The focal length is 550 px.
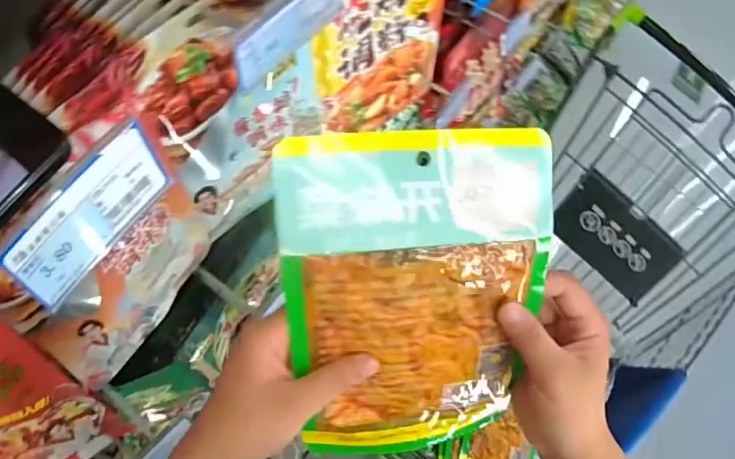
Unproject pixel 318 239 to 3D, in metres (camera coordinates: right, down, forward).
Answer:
(-0.024, 0.005, 0.273)

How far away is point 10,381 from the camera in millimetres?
266

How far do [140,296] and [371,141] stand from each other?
0.20m

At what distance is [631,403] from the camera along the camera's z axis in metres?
0.71

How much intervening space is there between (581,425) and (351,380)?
0.464 feet

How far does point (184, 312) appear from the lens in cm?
62.1

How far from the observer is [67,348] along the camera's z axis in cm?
32.0

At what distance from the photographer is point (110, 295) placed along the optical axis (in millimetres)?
327

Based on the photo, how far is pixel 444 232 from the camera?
0.28 m

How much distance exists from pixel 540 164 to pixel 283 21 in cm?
14.8

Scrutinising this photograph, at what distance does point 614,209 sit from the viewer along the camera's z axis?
0.94 metres

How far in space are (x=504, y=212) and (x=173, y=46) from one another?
0.20 metres

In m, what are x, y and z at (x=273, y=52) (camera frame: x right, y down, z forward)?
(-0.045, -0.088, 0.260)

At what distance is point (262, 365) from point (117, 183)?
0.426 ft

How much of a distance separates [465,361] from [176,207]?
21.7 centimetres

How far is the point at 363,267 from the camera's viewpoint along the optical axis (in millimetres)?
279

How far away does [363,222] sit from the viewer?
27.4 cm

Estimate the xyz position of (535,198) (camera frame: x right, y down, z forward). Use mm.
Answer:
(89, -17, 282)
